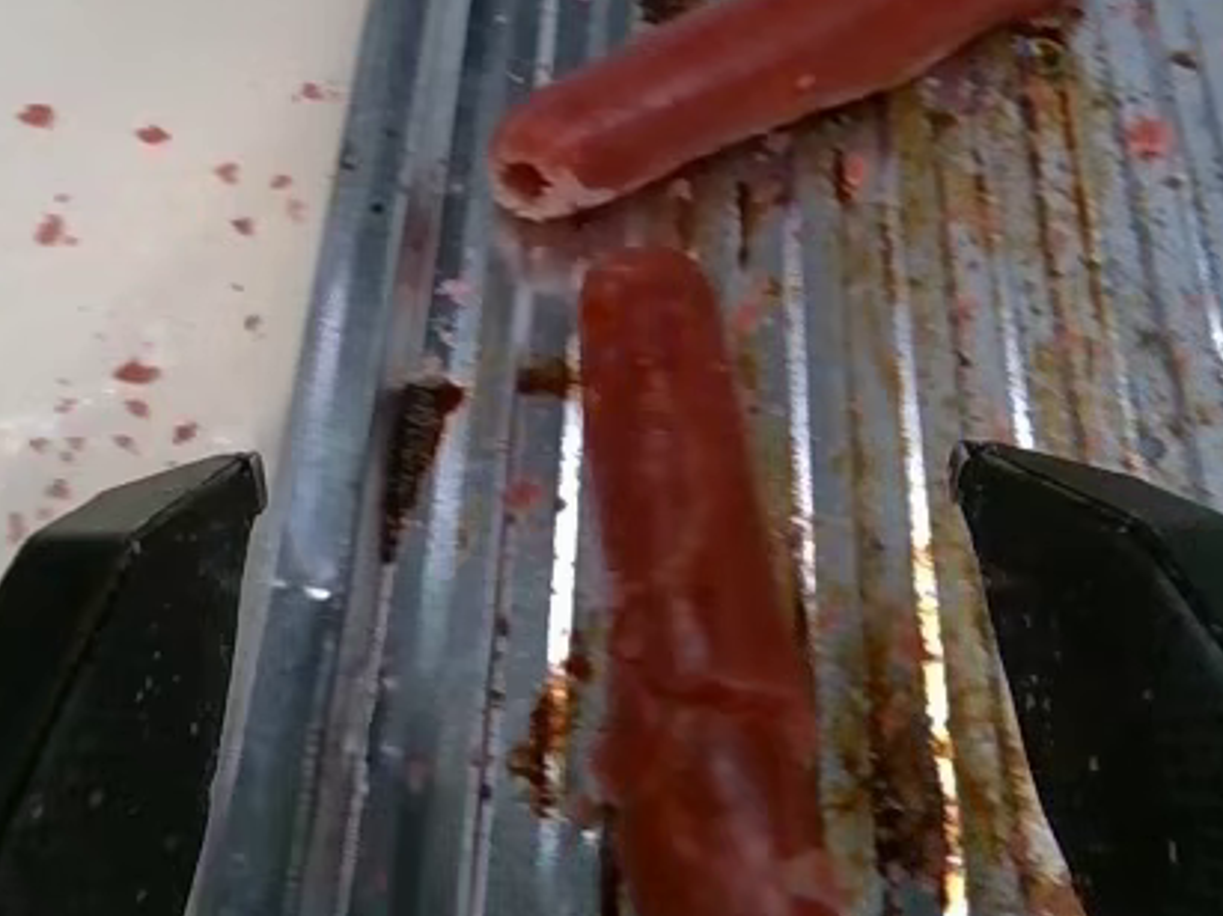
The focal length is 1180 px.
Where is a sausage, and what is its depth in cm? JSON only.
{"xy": [703, 703], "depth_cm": 9.9}
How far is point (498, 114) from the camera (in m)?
0.15
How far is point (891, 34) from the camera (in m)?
0.14
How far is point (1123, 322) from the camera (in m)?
0.14
